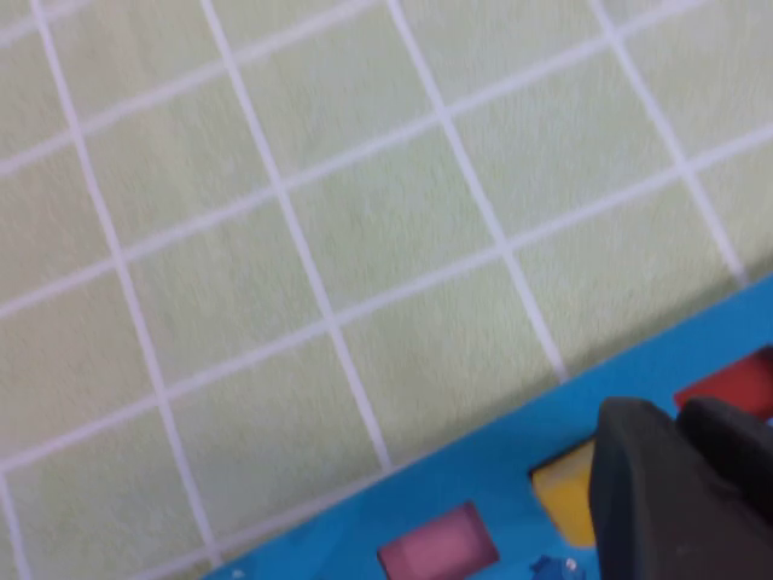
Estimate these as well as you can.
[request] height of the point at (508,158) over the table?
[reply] ~0.0 inches
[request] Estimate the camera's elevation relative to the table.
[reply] ~7.0 inches
